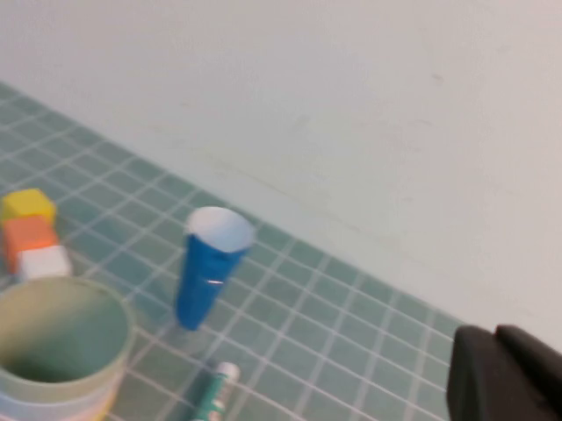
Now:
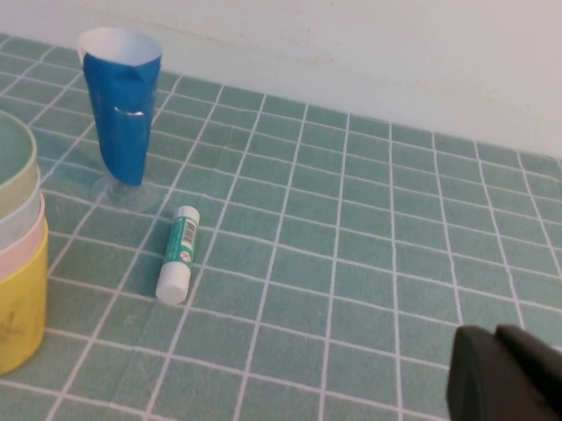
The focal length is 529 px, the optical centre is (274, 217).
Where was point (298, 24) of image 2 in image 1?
[368, 207]
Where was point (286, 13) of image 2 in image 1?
[361, 196]
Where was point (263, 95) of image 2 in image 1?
[324, 253]
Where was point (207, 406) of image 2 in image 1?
out of view
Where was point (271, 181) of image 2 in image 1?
[310, 347]
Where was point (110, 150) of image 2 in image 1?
[181, 301]
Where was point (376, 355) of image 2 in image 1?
out of view
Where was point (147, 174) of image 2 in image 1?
[205, 316]
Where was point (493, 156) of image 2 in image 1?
hidden
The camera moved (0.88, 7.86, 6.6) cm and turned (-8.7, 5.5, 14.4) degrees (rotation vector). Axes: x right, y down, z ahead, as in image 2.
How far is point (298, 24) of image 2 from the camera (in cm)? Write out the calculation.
In image 1: (368, 207)
Lens distortion: small
Corrected for the turn = (368, 207) rotated by (8.7, -5.5, -14.4) degrees = (302, 110)
Shift in y = 110 - 24 = 86 px
Pixels from centre = 110 - 217 = -107 px
Depth = (focal length * move down - pixels from centre * move ahead) / shift = (529 * 7.86 - (-107) * 6.6) / 86 = (4157.94 - (-706.2)) / 86 = 4864.14 / 86 = 56.6 cm
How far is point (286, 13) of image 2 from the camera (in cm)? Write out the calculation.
In image 1: (361, 196)
Lens distortion: small
Corrected for the turn = (361, 196) rotated by (8.7, -5.5, -14.4) degrees = (293, 101)
Shift in y = 101 - 13 = 88 px
Pixels from centre = 101 - 217 = -116 px
Depth = (focal length * move down - pixels from centre * move ahead) / shift = (529 * 7.86 - (-116) * 6.6) / 88 = (4157.94 - (-765.6)) / 88 = 4923.54 / 88 = 55.9 cm
